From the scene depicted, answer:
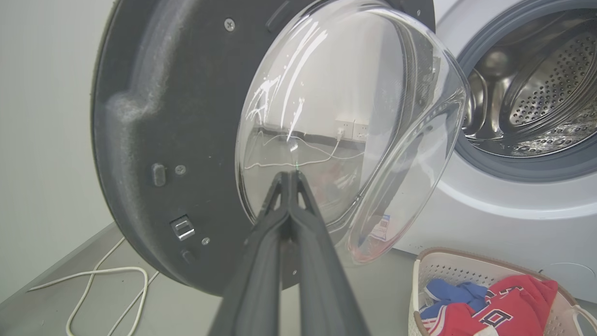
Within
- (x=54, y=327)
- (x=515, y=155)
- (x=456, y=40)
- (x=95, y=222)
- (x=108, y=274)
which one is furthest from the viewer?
(x=95, y=222)

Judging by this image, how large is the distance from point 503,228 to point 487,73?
46.7 centimetres

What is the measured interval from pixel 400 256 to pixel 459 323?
25.5 centimetres

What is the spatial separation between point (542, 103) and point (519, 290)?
0.570 m

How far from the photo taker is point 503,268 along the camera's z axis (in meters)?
0.500

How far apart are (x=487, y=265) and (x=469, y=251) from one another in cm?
7.1

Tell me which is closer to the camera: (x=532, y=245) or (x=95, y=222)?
(x=532, y=245)

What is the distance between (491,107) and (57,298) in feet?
4.717

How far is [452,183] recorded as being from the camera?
53.1cm

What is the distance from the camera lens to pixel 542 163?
453 millimetres

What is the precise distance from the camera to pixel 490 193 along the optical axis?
0.508 meters

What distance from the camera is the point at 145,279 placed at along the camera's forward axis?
700 millimetres

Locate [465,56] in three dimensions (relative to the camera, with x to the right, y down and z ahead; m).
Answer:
(0.295, -0.196, 0.404)

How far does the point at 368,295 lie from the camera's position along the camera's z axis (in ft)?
2.014

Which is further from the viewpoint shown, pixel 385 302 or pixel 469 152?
pixel 385 302

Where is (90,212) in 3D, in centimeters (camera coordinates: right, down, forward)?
(-72.2, 15.6, 81.5)

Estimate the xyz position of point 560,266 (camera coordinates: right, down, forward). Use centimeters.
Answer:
(60.0, 22.7, 51.0)

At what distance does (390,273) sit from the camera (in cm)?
65.3

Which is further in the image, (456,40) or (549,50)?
(549,50)

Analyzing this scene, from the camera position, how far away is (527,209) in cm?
48.9

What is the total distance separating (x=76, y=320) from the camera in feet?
1.990

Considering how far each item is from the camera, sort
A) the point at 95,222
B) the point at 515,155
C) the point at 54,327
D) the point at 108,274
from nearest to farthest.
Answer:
the point at 515,155 < the point at 54,327 < the point at 108,274 < the point at 95,222

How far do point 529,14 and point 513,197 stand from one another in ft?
1.156
